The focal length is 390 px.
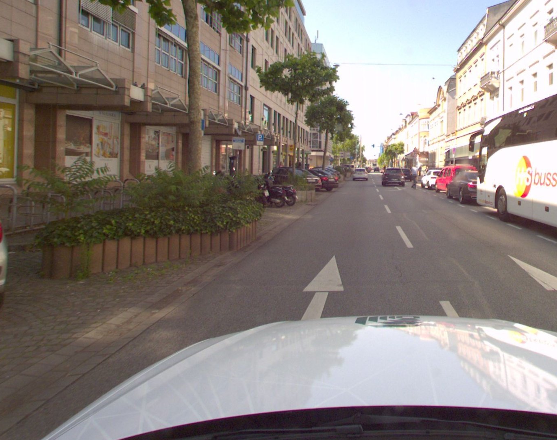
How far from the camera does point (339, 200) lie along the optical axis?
18.8 m

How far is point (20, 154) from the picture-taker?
15673mm

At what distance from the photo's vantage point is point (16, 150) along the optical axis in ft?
51.4

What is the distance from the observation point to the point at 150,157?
2385cm

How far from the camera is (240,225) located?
26.1 ft

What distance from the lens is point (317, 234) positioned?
9.52m

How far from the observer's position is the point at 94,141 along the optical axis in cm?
1930

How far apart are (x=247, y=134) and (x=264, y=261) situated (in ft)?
80.8

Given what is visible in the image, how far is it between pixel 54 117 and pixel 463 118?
4199 centimetres

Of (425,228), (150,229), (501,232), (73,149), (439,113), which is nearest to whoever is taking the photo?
(150,229)

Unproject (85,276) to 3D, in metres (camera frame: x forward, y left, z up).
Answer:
(6.48, 2.51, -0.71)

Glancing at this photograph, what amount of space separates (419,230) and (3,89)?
14611 mm

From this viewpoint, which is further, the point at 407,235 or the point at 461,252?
the point at 407,235

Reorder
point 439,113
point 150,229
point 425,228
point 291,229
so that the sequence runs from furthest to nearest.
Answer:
point 439,113, point 291,229, point 425,228, point 150,229

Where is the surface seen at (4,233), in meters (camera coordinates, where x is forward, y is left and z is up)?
(5.00, 2.69, -0.08)

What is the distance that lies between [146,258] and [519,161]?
8793mm

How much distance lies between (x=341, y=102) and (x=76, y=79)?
67.2ft

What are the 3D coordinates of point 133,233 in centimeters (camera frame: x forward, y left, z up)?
(690, 208, -16)

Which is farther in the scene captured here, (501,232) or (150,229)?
(501,232)

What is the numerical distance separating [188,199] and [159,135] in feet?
59.6

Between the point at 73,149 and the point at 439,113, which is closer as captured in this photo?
the point at 73,149

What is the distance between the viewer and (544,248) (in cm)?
676

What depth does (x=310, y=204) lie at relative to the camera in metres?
17.7
